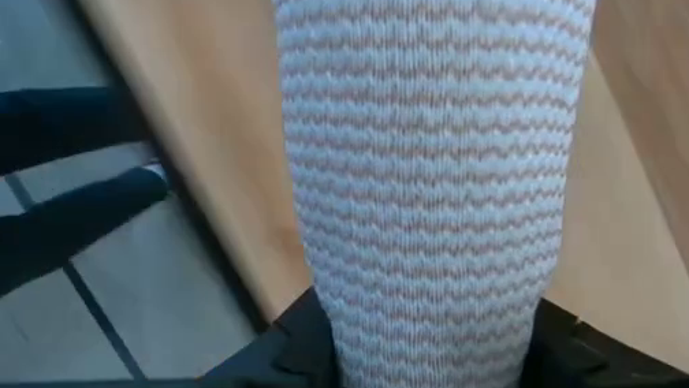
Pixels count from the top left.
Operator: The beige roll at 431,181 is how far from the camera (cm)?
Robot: 6.0 centimetres
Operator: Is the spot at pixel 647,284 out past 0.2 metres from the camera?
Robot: no
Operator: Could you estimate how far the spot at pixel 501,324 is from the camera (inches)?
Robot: 2.5 inches
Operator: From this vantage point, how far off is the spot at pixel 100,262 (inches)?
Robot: 58.2 inches
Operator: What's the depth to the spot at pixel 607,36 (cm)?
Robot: 14.0 centimetres
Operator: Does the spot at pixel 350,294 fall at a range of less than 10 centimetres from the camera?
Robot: yes
